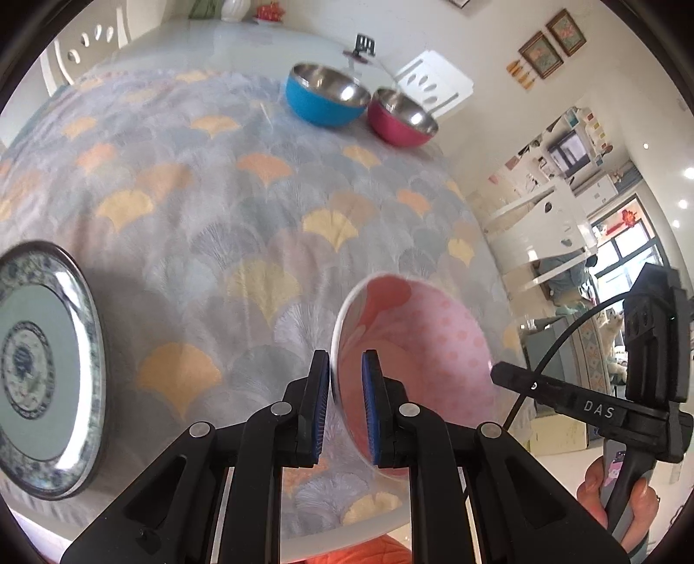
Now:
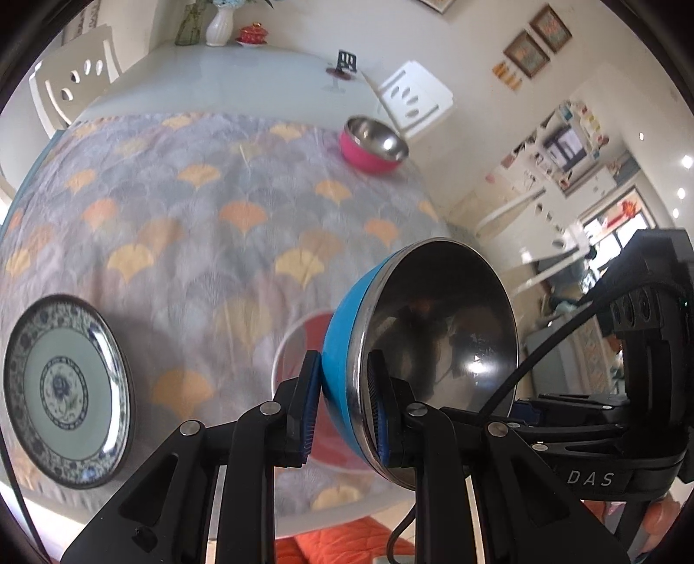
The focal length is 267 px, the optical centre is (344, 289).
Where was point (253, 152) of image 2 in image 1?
[275, 110]
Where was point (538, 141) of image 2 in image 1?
[543, 145]
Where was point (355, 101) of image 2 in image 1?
[372, 83]
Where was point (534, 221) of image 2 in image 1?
[543, 219]
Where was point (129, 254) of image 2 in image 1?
[124, 200]
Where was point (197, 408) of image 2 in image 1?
[198, 397]
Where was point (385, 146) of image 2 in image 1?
[413, 121]
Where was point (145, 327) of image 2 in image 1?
[134, 286]
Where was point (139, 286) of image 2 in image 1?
[132, 236]
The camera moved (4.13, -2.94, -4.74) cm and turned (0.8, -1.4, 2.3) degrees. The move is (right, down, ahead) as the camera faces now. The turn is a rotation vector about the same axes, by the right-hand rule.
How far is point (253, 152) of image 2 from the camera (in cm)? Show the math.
Match in image 1: (275, 110)
Lens distortion: too large to triangulate
Depth by eye ≈ 34.5 cm
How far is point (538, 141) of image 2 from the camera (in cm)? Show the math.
Match in image 1: (543, 145)
Lens distortion: too large to triangulate
Depth by eye ≈ 239.2 cm
